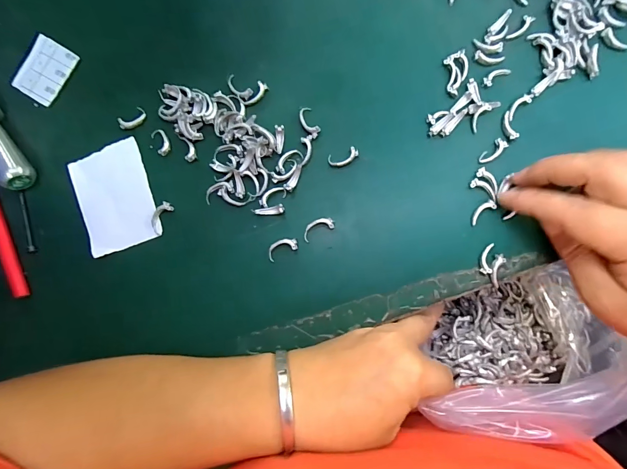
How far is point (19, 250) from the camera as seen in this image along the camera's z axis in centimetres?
26.2

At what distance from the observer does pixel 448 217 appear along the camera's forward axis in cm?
24.7

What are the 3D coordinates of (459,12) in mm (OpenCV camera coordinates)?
(104, -158, 257)

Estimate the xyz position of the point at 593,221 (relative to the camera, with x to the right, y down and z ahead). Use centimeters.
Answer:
(14.6, -0.7, 18.9)

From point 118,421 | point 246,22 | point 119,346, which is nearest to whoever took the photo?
point 118,421

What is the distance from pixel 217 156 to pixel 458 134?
0.556 ft

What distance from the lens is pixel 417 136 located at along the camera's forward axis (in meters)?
0.250

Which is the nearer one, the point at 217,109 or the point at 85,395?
the point at 85,395

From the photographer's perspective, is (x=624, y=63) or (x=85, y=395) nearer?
(x=85, y=395)

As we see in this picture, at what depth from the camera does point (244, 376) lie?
202mm

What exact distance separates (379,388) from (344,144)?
15.9 centimetres

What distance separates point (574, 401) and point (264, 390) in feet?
0.619

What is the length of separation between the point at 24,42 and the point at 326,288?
304mm

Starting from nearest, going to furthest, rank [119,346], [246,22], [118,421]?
[118,421]
[119,346]
[246,22]

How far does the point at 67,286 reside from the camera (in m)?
0.257

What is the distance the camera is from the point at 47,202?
268 mm

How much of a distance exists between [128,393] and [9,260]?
147 millimetres

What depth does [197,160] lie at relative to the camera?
0.260 metres

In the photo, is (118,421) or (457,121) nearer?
(118,421)

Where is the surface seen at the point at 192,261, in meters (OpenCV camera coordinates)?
(-0.086, 0.019, 0.256)

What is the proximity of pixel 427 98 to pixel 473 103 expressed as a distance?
0.030 meters

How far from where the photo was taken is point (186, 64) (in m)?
0.267

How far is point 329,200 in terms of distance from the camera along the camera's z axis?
25.2cm
